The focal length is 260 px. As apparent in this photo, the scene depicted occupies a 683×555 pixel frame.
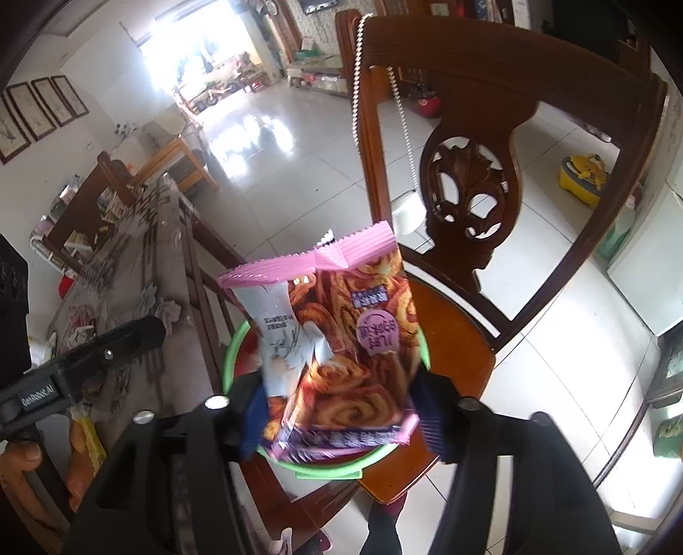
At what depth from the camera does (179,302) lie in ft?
1.051

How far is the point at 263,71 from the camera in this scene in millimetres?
3309

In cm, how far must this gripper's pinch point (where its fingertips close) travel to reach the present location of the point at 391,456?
40.9

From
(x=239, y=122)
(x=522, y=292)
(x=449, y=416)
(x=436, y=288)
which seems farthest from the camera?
(x=239, y=122)

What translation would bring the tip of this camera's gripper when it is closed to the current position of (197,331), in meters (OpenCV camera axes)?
(-0.190, 0.021, 0.176)

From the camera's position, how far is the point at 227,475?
0.051m

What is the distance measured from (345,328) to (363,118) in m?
0.369

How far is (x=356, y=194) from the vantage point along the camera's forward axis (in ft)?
4.544

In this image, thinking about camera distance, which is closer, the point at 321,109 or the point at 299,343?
the point at 299,343

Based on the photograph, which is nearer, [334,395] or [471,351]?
[334,395]

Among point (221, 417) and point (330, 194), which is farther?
point (330, 194)

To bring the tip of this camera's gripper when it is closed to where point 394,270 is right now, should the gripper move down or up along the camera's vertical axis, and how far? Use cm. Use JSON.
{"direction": "up", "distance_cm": 4.3}

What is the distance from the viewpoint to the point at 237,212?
1.631 metres

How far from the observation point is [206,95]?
3.583m

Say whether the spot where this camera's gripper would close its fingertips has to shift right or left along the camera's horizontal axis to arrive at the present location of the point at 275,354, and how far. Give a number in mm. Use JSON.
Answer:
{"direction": "left", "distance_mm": 25}

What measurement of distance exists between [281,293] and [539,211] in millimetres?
1453

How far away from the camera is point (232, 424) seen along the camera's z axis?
7.0 centimetres

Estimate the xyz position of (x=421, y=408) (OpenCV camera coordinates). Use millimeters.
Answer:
(29, 43, 85)

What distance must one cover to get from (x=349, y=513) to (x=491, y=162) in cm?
102.8

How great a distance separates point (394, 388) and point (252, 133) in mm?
2988

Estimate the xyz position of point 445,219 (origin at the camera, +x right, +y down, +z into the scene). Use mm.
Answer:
(167, -111, 393)

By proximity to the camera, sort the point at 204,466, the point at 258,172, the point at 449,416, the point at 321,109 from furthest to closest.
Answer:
1. the point at 321,109
2. the point at 258,172
3. the point at 449,416
4. the point at 204,466

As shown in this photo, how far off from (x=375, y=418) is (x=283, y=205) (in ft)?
5.134

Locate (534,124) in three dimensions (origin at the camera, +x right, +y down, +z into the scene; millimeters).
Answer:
(1541, -1307, 1356)

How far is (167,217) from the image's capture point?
17.63 inches

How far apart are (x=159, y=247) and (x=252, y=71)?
5011 mm

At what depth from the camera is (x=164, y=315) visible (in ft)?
0.973
